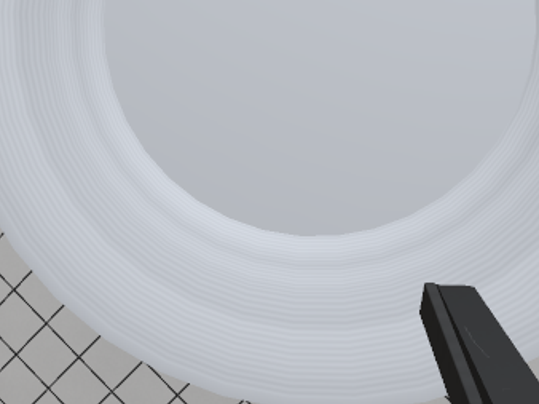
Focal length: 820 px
Query: Range to the plate at pixel column 332, row 37, in cm? Format: JSON
Result: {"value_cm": 21.9}
Query: Range to the spot at pixel column 26, row 331, in cm? Format: JSON
Result: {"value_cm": 24.3}
Query: On the wrist camera, does the arm need to shift up or down to be pointed dead at the spot at pixel column 26, row 331? Format: JSON
Result: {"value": "down"}
Query: Gripper pointing at the plate at pixel column 332, row 37 with under 1.7 cm of offset from its axis? Format: JSON
Result: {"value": false}
